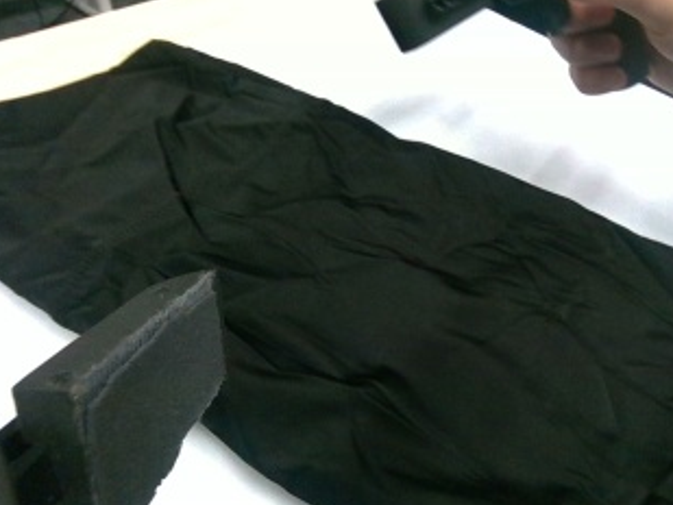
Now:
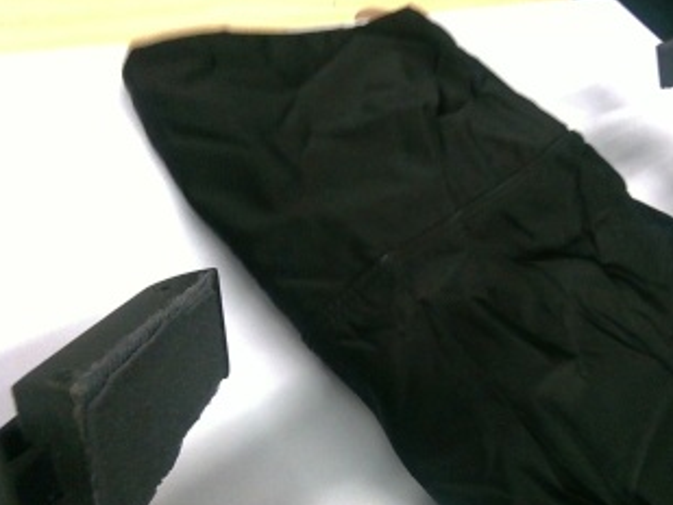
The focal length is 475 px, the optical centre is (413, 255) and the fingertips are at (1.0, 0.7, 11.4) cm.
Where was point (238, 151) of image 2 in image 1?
out of view
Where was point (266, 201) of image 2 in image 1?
[19, 231]
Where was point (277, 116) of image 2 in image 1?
[37, 164]
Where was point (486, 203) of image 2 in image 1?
[228, 179]
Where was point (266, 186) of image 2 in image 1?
[22, 220]
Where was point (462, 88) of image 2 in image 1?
[217, 93]
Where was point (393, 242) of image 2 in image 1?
[109, 229]
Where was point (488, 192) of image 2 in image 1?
[230, 170]
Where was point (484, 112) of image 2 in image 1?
[236, 107]
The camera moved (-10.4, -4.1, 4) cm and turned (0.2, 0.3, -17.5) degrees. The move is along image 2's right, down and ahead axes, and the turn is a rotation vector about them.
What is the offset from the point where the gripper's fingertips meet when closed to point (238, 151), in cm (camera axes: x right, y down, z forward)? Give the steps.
In image 1: out of view, so can't triangulate
Depth: about 15.8 cm
Right of the camera = (x - centre x) * depth / focal length = (238 - 413) * 15.8 / 475 = -5.8 cm
Down from the camera = (y - centre y) * depth / focal length = (151 - 255) * 15.8 / 475 = -3.5 cm
Offset = (right, down, depth) - fingertips = (-5.8, -3.5, 15.8) - (1.0, 0.7, 11.4) = (-6.8, -4.2, 4.4) cm
Between the fingers? no
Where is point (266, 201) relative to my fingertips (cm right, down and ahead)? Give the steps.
In image 1: (19, 231)
Lens distortion: small
With the camera's turn undone = (19, 231) rotated by (-0.2, -0.3, 17.5) degrees = (40, 114)
Disparity in x = 40 - 266 = -226 px
Pixels from centre = 40 - 413 = -373 px
Depth = (focal length * move right - pixels from centre * move ahead) / disparity = (475 * (-10.4) - (-373) * 4) / (-226) = (-4940 - (-1492)) / (-226) = -3448 / (-226) = 15.3 cm
Right of the camera = (x - centre x) * depth / focal length = (266 - 413) * 15.3 / 475 = -4.7 cm
Down from the camera = (y - centre y) * depth / focal length = (201 - 255) * 15.3 / 475 = -1.7 cm
Offset = (right, down, depth) - fingertips = (-4.7, -1.7, 15.3) - (1.0, 0.7, 11.4) = (-5.7, -2.4, 3.9) cm
Between the fingers? no
